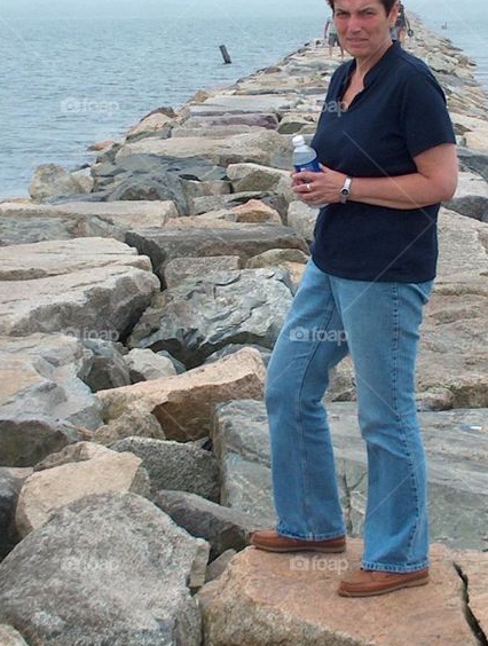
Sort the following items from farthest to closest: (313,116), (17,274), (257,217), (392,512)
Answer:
(313,116) > (257,217) > (17,274) > (392,512)

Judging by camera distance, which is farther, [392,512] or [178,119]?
[178,119]

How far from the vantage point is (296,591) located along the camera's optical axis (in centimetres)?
359

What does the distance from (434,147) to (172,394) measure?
2.26 m

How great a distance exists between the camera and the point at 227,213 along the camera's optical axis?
991cm

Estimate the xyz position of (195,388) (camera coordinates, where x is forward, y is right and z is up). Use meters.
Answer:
(5.30, -0.19, -0.25)

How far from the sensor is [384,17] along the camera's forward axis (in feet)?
11.1

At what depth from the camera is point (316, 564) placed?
12.4 feet

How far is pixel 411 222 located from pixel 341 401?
2284 mm

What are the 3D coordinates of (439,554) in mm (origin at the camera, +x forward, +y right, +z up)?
(3859, 546, -646)

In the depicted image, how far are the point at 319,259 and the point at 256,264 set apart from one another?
4.59 metres

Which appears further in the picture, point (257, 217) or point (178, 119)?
point (178, 119)

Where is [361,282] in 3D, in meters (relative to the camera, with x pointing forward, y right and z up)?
(3.43, 0.29, 0.10)

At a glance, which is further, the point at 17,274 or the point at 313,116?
the point at 313,116

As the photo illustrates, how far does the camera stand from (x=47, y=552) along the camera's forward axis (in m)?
3.64

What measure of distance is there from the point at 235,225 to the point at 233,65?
38.6 m

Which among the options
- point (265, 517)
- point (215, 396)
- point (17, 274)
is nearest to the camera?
point (265, 517)

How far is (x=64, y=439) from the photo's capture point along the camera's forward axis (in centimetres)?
497

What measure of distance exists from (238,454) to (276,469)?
3.00ft

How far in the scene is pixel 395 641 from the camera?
3.34 metres

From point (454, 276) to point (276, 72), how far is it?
22448 mm

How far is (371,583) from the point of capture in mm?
3534

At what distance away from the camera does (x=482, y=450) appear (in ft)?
16.2
